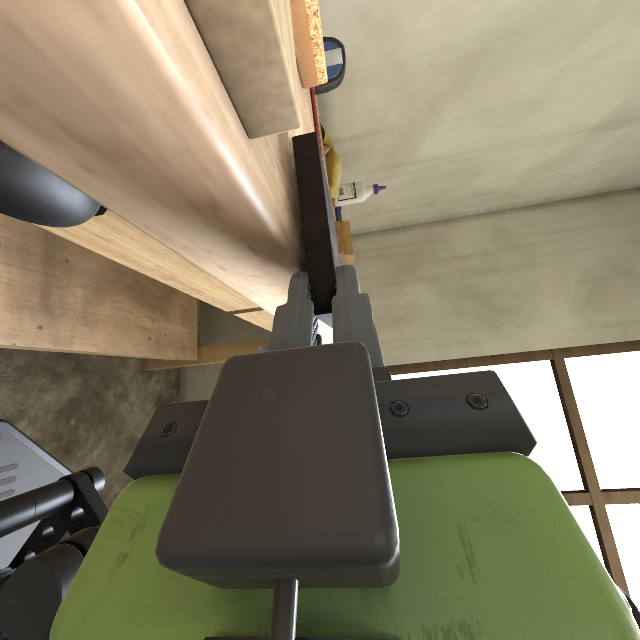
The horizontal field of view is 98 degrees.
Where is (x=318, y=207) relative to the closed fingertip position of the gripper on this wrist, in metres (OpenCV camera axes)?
(-0.004, -0.042, -0.012)

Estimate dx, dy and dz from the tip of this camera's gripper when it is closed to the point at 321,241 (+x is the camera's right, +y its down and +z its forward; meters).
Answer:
(-0.003, -0.023, -0.014)

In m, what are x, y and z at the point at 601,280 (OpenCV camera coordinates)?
(1.195, -0.168, 1.169)

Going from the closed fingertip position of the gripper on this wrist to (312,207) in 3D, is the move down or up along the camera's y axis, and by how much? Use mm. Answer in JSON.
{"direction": "up", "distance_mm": 42}

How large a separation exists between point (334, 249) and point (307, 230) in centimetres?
3.0

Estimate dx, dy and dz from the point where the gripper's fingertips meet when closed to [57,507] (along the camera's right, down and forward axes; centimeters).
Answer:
(-39.5, 29.7, 25.4)

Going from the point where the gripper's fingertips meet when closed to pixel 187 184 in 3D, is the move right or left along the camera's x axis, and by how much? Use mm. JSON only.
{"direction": "left", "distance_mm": 43}

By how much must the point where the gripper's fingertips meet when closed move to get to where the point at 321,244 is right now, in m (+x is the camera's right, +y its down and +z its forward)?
(-0.003, -0.022, -0.015)

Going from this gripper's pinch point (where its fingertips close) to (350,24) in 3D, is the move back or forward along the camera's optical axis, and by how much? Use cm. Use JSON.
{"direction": "forward", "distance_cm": 39.5}

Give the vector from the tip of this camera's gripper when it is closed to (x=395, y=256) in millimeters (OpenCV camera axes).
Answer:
(360, -289, 1170)

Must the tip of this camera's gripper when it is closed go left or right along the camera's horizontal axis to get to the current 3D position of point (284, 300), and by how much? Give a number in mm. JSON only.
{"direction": "left", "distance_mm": 30}

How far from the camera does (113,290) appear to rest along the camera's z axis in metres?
0.77

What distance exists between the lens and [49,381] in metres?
0.81

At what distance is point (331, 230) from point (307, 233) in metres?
0.03

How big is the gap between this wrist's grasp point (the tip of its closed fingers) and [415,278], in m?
1.23

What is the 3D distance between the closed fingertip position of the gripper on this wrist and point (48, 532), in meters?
0.68

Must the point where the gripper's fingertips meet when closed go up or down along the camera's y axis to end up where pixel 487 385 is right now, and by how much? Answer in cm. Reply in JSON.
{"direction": "down", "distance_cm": 3.3}

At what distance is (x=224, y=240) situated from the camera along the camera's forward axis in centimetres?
11.4

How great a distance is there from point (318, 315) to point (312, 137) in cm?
9.7

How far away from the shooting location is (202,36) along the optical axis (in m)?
0.06
